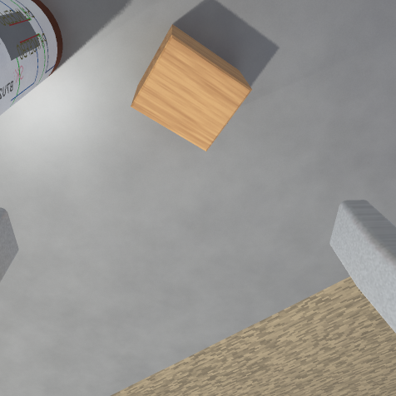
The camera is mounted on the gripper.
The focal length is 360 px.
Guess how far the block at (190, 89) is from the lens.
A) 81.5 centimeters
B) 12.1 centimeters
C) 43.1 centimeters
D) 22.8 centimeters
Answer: D)
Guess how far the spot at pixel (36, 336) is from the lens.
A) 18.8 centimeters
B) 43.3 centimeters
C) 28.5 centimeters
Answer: B)
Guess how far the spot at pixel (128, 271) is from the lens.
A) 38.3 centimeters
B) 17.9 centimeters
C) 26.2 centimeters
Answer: A)
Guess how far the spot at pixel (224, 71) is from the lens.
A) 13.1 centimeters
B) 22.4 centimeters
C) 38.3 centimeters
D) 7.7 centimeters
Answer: B)
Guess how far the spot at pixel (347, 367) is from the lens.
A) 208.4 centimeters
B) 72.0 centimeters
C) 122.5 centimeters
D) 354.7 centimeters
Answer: A)
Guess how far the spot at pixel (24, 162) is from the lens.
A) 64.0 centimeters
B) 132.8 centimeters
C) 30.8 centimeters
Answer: C)
